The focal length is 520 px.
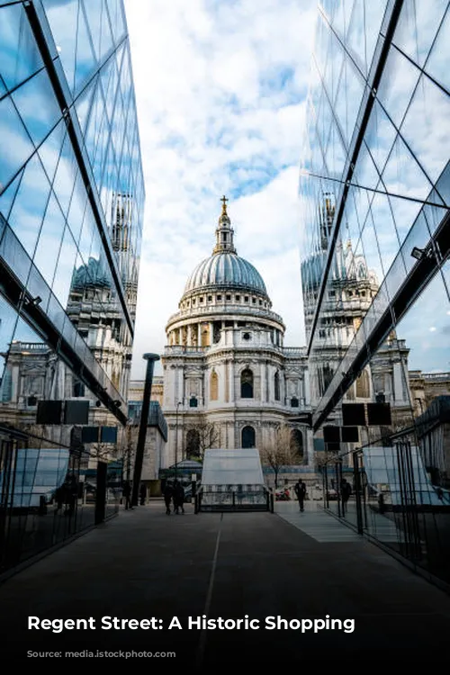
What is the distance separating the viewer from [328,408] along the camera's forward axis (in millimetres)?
29500

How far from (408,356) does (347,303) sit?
8793mm

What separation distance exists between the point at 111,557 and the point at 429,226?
944 cm

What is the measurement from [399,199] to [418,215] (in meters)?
1.38

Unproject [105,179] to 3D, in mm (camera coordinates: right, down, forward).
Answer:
(-4837, -6407, 20891)

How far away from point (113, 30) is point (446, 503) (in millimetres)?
20460

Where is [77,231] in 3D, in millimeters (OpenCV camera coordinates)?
(-4813, -3459, 16844)

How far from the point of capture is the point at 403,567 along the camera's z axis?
31.6 feet

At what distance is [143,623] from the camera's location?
19.9 feet

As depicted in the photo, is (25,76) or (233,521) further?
(233,521)

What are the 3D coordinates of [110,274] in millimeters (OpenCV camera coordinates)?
(-5431, -3003, 24375)

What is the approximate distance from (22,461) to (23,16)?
343 inches

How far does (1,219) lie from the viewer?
9.80 metres

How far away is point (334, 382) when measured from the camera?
26.3 m

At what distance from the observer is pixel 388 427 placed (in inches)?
535

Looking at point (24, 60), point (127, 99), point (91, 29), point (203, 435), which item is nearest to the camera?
point (24, 60)

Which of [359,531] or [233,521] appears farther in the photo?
[233,521]

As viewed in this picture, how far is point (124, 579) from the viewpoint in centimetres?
866

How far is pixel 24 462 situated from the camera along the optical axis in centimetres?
1020

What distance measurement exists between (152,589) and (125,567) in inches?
85.3

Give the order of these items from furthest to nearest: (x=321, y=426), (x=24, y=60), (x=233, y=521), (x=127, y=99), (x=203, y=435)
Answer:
1. (x=203, y=435)
2. (x=321, y=426)
3. (x=127, y=99)
4. (x=233, y=521)
5. (x=24, y=60)

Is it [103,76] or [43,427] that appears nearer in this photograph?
[43,427]

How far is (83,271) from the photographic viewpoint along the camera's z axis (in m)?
18.5
